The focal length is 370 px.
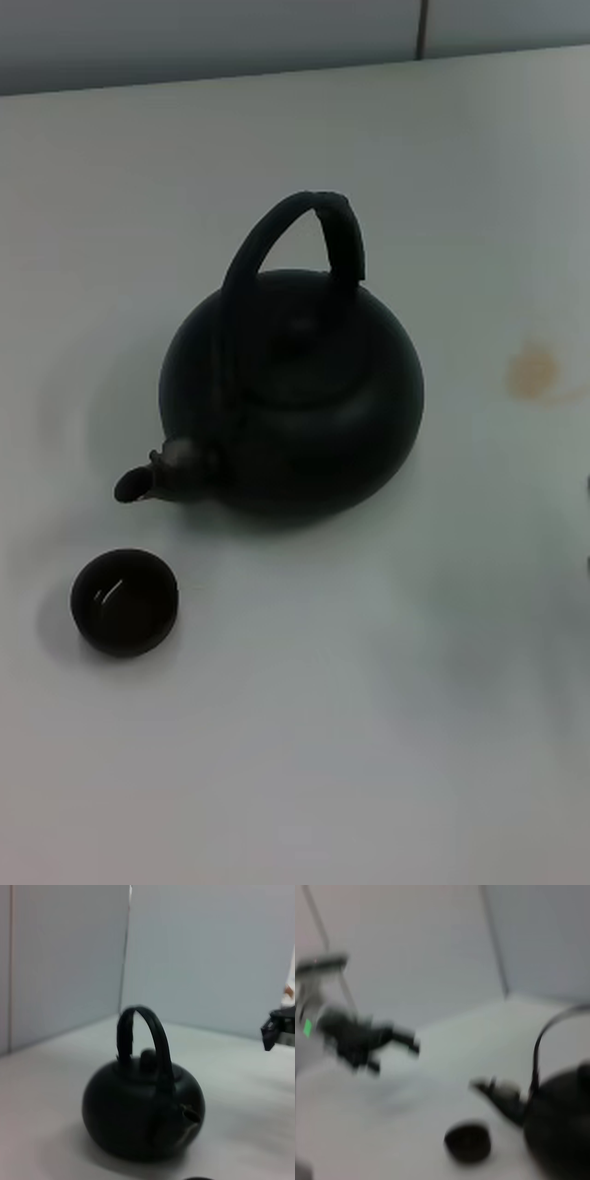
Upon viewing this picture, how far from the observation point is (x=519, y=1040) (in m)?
0.488

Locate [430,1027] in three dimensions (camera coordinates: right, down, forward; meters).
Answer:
(-0.020, -0.008, 0.622)

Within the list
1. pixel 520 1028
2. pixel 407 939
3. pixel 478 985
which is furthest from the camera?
pixel 478 985

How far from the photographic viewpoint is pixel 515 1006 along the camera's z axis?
2.013 ft

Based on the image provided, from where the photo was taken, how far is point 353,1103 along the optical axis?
17.46 inches

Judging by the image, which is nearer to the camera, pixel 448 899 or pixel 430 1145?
pixel 430 1145

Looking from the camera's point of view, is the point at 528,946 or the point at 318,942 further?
the point at 528,946

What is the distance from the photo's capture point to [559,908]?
524 millimetres

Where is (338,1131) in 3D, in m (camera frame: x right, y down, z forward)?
(-0.109, 0.104, 0.394)

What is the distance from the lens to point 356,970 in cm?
56.7

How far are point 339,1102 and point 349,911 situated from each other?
27.8cm

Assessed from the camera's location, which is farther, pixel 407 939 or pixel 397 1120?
pixel 407 939

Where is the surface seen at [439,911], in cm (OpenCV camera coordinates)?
(-0.6, -20.0, 61.5)

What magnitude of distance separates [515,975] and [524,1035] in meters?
0.194

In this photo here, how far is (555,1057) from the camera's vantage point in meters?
0.426

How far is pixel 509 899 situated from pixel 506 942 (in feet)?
0.242

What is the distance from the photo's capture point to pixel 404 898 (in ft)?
1.906

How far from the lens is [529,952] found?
1.996ft

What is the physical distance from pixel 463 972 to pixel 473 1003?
0.062 metres

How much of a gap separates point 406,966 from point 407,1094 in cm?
25.2

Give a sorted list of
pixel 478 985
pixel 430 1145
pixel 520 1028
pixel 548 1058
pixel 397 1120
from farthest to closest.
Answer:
pixel 478 985 > pixel 520 1028 > pixel 548 1058 > pixel 397 1120 > pixel 430 1145

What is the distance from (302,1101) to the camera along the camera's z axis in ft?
1.588

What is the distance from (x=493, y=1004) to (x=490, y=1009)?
0.028 m
